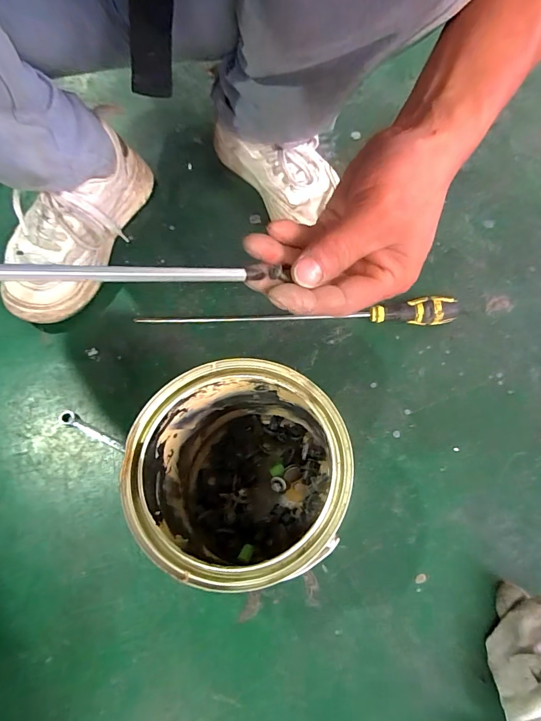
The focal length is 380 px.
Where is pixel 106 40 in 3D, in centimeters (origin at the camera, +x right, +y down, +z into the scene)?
(-14.6, -28.7, 40.8)

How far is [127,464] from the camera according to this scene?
0.266 metres

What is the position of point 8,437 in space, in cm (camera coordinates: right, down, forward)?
(-28.6, 9.1, 44.1)

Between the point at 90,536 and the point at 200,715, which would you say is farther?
the point at 90,536

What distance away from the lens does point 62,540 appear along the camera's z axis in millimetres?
389

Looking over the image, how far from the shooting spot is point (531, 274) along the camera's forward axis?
48.7cm

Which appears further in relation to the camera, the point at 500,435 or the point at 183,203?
the point at 183,203

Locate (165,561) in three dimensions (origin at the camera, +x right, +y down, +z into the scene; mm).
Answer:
(-67, 132, 236)

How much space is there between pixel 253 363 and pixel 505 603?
33.7 centimetres

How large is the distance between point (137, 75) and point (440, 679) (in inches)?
22.63

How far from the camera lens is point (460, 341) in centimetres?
45.5

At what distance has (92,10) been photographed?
37.1 cm

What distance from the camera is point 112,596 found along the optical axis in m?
0.359

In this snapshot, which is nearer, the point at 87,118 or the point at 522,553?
the point at 522,553

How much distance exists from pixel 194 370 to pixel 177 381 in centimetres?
1.5

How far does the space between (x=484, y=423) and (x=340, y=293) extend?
0.291m

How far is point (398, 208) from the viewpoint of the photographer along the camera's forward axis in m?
0.219

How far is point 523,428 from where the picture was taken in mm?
402

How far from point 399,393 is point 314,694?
31.7 cm

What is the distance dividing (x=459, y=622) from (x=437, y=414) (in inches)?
8.49

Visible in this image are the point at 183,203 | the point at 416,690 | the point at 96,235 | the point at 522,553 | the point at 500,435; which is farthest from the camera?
the point at 183,203

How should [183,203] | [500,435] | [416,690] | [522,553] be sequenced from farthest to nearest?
[183,203]
[500,435]
[522,553]
[416,690]

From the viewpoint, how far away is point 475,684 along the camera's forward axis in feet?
0.975
